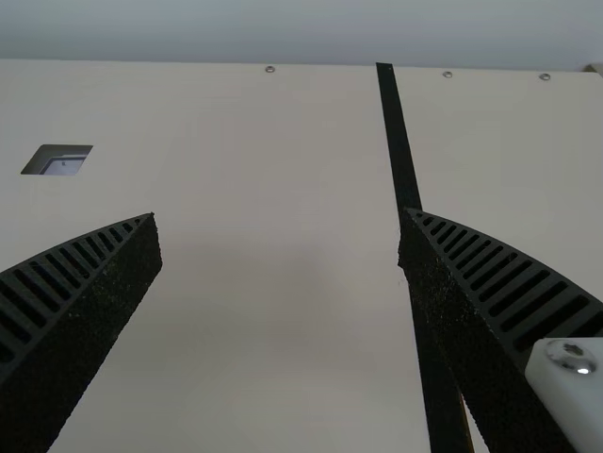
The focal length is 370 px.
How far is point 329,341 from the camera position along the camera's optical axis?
11.21 inches

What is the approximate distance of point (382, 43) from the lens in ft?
1.87

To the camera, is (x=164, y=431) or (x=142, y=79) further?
(x=142, y=79)

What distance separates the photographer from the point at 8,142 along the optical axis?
0.43 meters

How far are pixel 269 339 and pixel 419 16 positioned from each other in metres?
0.51

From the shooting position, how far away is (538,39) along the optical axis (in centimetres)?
55.9

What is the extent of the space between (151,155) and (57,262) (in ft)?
1.18

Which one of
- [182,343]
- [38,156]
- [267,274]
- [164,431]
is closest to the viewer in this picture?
[164,431]

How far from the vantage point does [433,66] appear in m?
0.59

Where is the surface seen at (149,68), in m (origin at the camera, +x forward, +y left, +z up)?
(0.537, 0.224, 0.230)

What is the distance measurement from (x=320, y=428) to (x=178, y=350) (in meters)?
0.12

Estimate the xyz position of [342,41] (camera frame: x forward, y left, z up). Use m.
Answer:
(0.568, -0.062, 0.286)

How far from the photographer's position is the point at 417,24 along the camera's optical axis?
1.796 feet

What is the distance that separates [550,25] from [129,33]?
2.087 ft

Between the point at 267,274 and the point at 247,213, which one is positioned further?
the point at 247,213

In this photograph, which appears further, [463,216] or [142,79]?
[142,79]

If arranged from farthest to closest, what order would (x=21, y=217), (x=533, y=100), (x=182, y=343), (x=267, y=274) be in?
(x=533, y=100)
(x=21, y=217)
(x=267, y=274)
(x=182, y=343)

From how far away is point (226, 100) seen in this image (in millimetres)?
486

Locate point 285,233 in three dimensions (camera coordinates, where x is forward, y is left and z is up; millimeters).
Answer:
(350, 16, -7)

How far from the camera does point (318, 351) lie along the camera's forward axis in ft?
0.92

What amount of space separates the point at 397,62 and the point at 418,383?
502 millimetres

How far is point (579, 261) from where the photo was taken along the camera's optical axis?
1.094 feet

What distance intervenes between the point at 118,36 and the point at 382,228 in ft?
1.69
